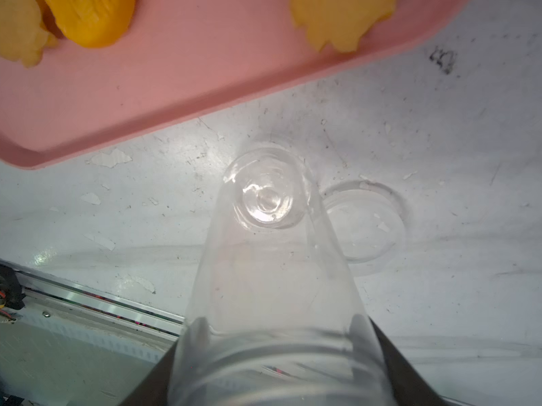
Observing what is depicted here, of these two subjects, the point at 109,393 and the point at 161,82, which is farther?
the point at 109,393

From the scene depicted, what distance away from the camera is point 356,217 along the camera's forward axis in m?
0.161

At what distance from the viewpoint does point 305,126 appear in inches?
5.33

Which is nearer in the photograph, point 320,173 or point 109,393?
point 320,173

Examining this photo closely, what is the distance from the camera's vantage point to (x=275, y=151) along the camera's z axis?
146 millimetres

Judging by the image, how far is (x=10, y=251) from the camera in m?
0.257

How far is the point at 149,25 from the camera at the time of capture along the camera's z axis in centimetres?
12.0

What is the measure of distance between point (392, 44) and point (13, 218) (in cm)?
33.5

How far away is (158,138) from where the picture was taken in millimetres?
156

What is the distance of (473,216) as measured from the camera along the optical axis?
146mm

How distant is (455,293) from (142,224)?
26.7 centimetres

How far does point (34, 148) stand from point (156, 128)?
11.3 cm

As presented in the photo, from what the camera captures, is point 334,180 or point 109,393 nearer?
point 334,180

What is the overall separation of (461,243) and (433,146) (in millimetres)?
76

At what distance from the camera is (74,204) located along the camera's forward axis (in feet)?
0.665

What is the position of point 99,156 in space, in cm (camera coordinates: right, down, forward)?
(-12.6, -3.2, 17.3)

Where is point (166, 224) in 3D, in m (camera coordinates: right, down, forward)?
(-0.088, 0.017, 0.196)
